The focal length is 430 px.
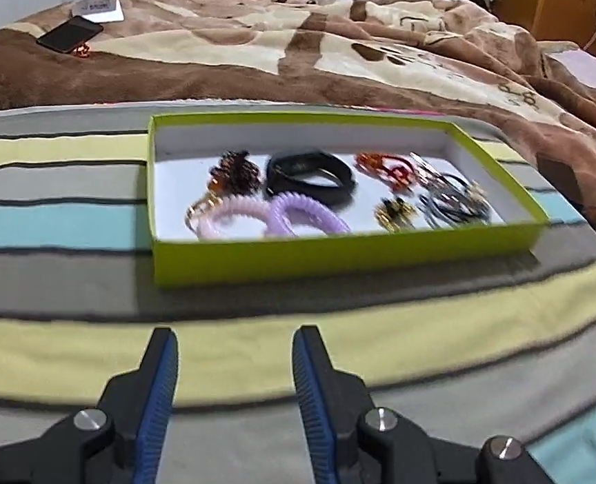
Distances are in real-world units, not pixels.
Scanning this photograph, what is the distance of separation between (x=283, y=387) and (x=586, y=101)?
3.584ft

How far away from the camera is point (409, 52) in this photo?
37.95 inches

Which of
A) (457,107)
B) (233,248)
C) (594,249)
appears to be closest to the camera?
(233,248)

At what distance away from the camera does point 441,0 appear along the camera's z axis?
4.253 feet

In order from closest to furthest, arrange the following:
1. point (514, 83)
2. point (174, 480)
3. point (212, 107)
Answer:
point (174, 480), point (212, 107), point (514, 83)

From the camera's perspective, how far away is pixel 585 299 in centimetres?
26.2

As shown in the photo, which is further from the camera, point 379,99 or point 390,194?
point 379,99

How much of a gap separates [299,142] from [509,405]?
0.255 m

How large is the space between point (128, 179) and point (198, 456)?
0.207m

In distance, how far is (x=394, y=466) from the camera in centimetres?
6.8

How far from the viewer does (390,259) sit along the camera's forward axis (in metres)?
0.248

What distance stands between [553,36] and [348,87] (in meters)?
1.590

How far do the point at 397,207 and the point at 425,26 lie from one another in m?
1.164

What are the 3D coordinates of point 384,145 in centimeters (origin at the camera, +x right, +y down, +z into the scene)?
(8.0, -8.6, 37.5)

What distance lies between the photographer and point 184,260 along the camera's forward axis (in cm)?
20.6

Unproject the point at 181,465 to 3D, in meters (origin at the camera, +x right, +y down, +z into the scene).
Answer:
(-0.043, 0.089, 0.146)

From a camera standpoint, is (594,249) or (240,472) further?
(594,249)

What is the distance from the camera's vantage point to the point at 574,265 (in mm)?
291

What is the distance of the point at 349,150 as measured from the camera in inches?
14.33

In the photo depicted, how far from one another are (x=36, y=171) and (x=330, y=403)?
293 millimetres

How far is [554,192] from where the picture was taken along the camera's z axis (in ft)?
1.251

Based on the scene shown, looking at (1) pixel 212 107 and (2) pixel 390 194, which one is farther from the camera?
(1) pixel 212 107

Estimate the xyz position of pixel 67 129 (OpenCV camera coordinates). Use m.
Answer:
(-0.204, -0.101, 0.330)
